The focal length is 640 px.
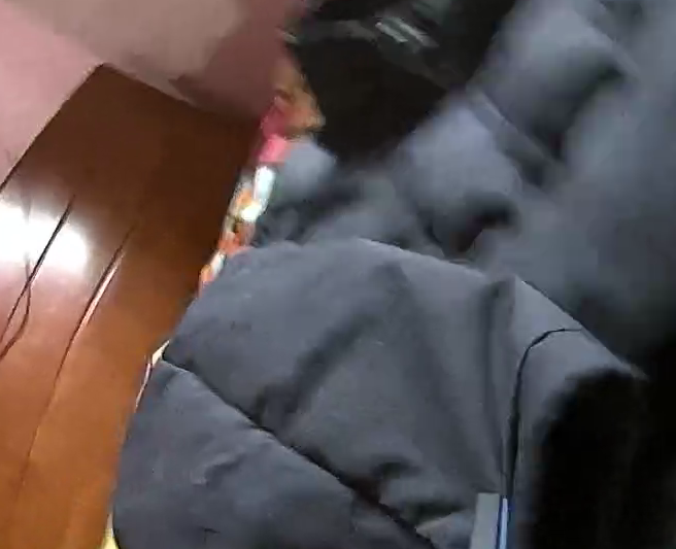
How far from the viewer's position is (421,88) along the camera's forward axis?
1.219ft

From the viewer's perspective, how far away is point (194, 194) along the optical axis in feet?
4.388

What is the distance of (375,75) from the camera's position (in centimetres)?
38.8

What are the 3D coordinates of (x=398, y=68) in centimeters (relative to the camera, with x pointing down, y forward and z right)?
(-12.6, 37.5, 3.1)

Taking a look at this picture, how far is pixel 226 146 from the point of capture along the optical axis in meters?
1.441

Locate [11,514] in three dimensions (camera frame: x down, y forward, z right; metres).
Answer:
(0.348, 0.875, -0.550)

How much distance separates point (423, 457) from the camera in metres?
0.144

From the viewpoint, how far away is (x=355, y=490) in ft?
0.496

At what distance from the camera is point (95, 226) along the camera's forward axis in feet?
3.915

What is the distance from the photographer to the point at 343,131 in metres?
0.414

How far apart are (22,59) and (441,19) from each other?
1320 millimetres

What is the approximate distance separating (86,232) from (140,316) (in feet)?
0.676

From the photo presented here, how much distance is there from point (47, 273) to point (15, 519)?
436mm

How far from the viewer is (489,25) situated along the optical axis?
1.103ft

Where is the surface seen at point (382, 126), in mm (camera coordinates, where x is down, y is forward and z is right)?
(-93, 392, 25)
